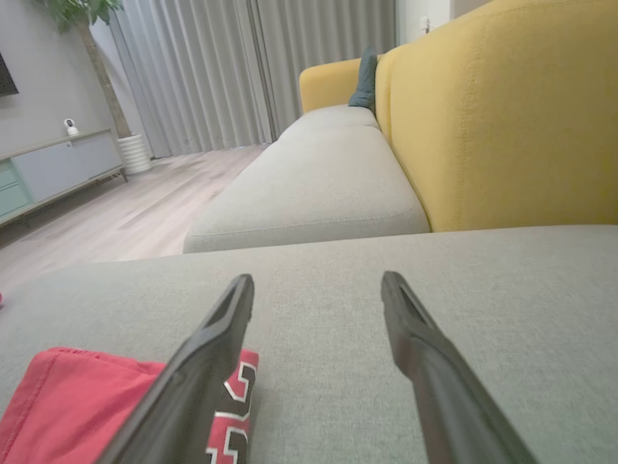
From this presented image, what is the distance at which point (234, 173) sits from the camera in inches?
106.61

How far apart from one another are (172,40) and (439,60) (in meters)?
3.836

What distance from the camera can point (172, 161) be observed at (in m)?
3.747

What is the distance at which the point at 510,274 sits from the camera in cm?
34.1

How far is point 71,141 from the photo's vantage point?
8.224 ft

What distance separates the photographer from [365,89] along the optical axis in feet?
7.581

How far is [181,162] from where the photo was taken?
3.563m

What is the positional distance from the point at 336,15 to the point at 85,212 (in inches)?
115.85

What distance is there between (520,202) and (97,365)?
2.048ft

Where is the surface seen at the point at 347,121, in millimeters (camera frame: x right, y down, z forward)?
(214, -614, 1819)

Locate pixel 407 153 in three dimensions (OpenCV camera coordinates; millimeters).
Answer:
(300, -238, 986)

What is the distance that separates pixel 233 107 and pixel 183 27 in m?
0.917

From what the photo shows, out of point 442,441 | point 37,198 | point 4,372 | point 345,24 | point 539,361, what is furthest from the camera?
point 345,24

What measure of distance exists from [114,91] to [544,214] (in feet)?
13.313

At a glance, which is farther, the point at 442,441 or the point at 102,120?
the point at 102,120

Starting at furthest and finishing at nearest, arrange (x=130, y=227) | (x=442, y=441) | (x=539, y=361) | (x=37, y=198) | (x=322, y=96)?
(x=322, y=96)
(x=37, y=198)
(x=130, y=227)
(x=539, y=361)
(x=442, y=441)

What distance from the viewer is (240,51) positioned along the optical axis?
3.511 meters

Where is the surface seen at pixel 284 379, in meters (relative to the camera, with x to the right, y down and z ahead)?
(-0.021, 0.124, 0.258)

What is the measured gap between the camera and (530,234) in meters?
0.431

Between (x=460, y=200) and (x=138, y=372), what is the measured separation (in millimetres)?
550

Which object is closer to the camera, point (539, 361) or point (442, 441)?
point (442, 441)

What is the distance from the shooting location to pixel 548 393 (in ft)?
0.700

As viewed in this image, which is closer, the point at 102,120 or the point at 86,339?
the point at 86,339
